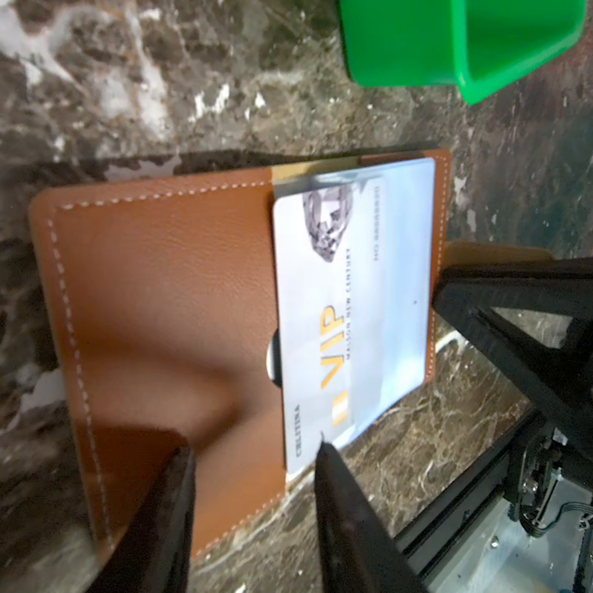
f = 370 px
Compared with the green tray at (438, 24), the jaws are further to the left in the image.
Toward the green tray at (438, 24), the card holder at (154, 254) must move in the image in this vertical direction: up.
the white VIP credit card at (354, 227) is the destination; in depth from the camera, the card holder at (154, 254) goes farther
